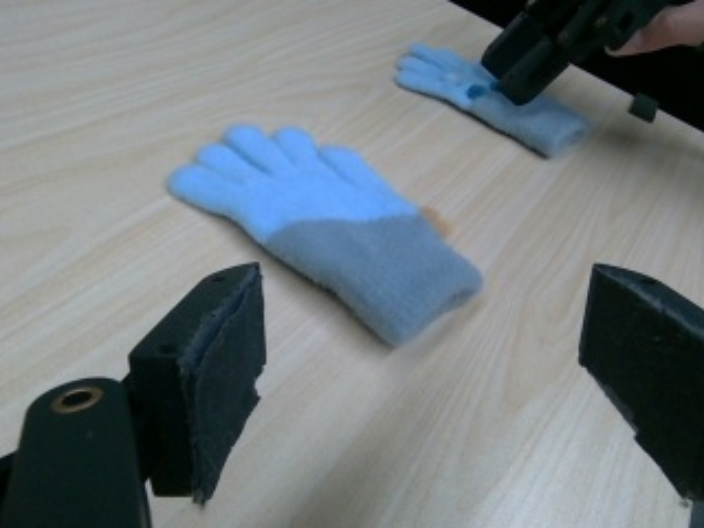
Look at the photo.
true distance pixel 438,320 to pixel 390,370 = 0.033 m
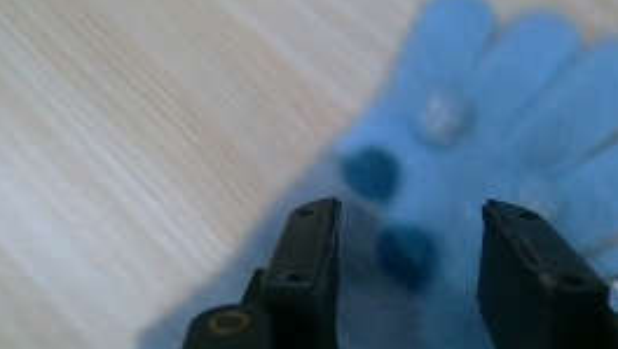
true distance pixel 50,125 to pixel 8,55 = 0.025 m
